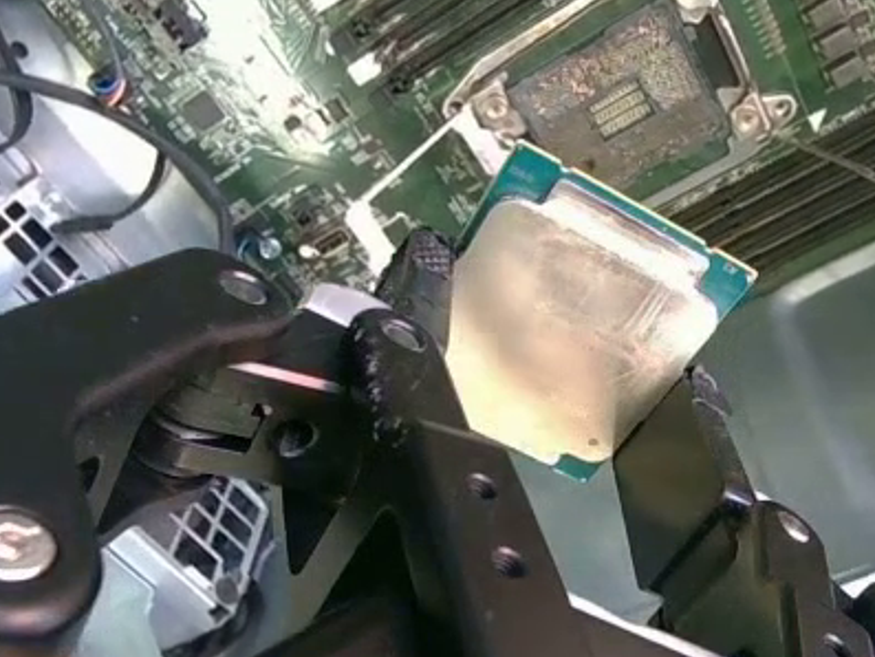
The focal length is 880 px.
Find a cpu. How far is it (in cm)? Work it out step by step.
Location: (587, 327)
Endpoints: (466, 229), (667, 391)
Apparent size = √((667 - 466)² + (391 - 229)²) = 258 px
Actual size ≈ 4.4 cm
Depth = focal length · actual size / apparent size = 880 · 4.4 / 258 = 15.0 cm
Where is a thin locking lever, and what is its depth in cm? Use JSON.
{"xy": [871, 175], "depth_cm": 30.0}
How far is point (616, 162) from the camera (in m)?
0.30
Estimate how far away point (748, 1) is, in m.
0.27
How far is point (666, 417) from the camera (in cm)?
14.7
